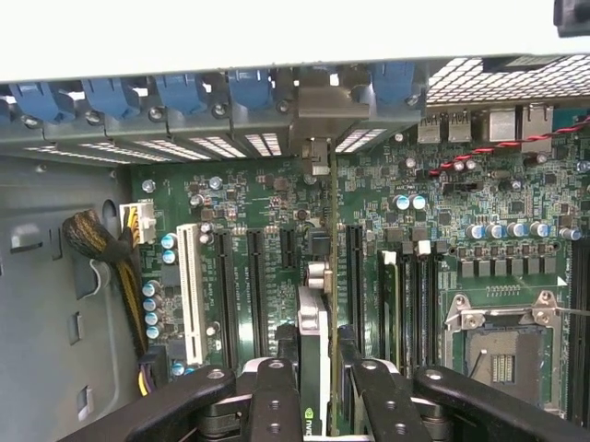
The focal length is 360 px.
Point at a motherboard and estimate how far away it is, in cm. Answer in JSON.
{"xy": [452, 260], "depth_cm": 23.0}
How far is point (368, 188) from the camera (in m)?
0.226
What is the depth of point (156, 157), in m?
0.187
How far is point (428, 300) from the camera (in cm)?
23.0
